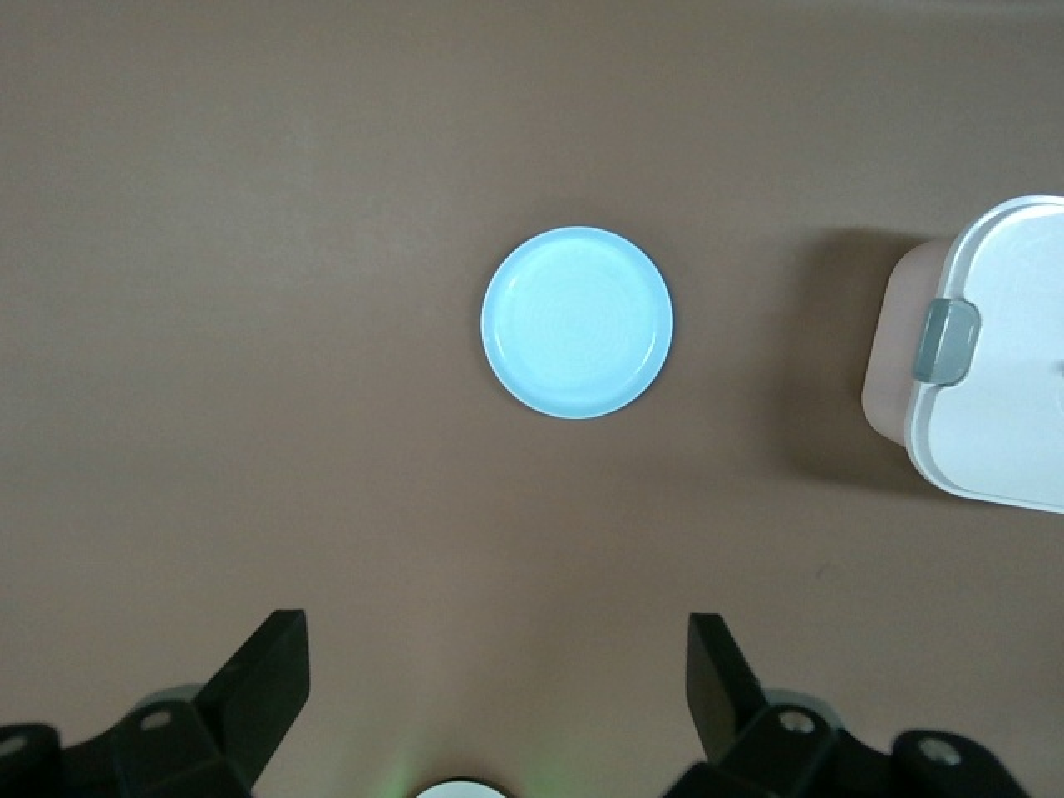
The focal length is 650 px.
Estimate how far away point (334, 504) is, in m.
0.68
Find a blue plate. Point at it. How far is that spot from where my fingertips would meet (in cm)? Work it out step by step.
Where the fingertips would meet: pixel (496, 649), depth: about 16.4 cm
Blue plate: pixel (577, 308), depth: about 63.5 cm
Ahead = object depth - fingertip depth = 63.5 - 16.4 = 47.1 cm
Right of the fingertips: about 5.0 cm
Down from the fingertips: about -15.8 cm
Straight-line distance = sqrt(ahead^2 + right^2 + down^2) = sqrt(47.1^2 + 5.0^2 + (-15.8)^2) = 49.9 cm
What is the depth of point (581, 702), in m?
0.72
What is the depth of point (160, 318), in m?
0.65
